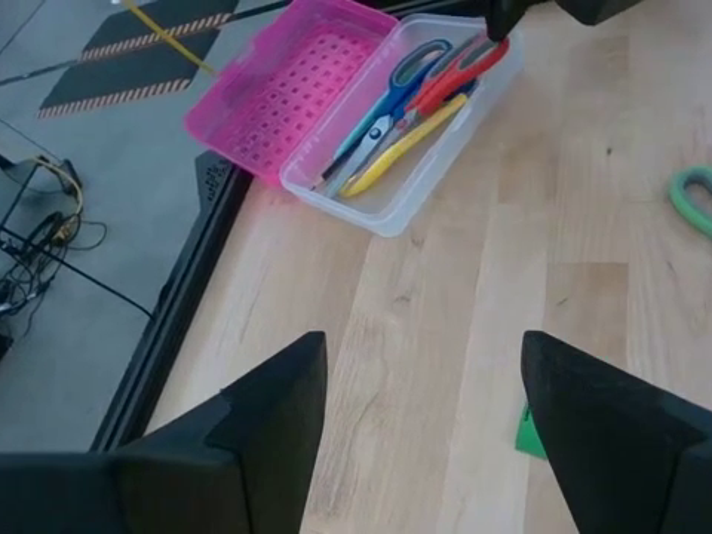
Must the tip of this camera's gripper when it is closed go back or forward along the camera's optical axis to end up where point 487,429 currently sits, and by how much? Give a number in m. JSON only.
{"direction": "forward", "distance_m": 0.171}

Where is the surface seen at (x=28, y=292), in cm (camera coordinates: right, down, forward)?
(-148.3, 11.9, 225.1)

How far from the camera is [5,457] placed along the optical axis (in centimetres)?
3.7

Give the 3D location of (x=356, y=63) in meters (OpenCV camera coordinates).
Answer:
(0.001, -0.206, 0.487)

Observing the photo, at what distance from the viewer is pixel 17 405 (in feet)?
6.225

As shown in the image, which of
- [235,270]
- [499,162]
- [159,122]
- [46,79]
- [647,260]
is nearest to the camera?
[647,260]

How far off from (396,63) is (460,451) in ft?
1.171

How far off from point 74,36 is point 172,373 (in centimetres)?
435.8

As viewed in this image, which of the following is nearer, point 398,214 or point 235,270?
point 398,214

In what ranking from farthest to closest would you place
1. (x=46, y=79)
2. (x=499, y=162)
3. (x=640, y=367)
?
(x=46, y=79) → (x=499, y=162) → (x=640, y=367)

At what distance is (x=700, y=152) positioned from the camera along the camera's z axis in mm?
304

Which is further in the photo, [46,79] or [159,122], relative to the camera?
[46,79]

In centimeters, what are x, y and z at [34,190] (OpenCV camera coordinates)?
(-170.9, -40.7, 264.6)

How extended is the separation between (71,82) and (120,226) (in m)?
1.792

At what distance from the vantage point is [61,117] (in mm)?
3114

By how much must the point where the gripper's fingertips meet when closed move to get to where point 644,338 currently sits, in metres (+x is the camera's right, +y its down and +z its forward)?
(0.149, 0.021, 0.156)

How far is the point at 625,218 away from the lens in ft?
1.000

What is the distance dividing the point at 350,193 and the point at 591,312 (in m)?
0.216

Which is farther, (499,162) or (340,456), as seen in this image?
(499,162)

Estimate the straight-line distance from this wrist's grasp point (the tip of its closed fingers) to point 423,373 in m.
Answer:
0.215

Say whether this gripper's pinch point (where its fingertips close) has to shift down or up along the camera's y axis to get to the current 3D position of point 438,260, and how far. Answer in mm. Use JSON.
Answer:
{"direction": "up", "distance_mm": 25}

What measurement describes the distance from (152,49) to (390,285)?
326.9 centimetres

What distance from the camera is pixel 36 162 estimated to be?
2.606m

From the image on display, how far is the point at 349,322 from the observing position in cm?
36.1

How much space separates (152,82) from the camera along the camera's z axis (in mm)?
2810

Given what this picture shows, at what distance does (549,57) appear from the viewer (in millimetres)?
404

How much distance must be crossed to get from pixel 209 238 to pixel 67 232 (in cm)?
225.7
